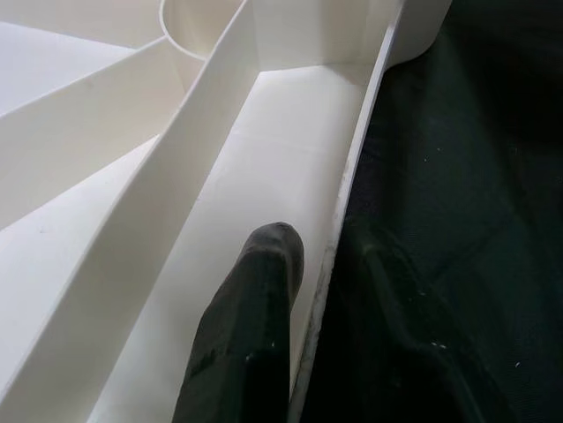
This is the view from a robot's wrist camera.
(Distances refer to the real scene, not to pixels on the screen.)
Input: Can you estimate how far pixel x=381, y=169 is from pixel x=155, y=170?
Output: 0.092 m
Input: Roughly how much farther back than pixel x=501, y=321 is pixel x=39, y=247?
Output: 0.038 m
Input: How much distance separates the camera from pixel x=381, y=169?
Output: 0.155 m
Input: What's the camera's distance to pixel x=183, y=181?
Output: 0.148 m
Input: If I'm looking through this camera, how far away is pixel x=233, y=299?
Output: 0.066 m
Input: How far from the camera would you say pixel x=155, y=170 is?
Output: 0.130 m
